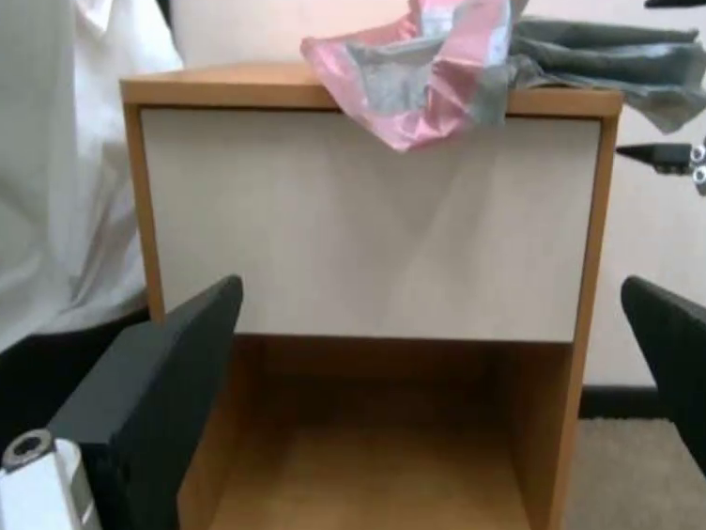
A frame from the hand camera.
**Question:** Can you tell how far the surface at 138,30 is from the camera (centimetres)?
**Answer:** 53.6 centimetres

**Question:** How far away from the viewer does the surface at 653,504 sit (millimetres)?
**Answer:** 634 millimetres

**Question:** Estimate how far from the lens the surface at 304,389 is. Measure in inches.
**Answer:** 29.5 inches

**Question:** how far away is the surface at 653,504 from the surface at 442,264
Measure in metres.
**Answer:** 0.521 metres

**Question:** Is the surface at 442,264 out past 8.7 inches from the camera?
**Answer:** yes

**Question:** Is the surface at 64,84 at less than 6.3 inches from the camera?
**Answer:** no

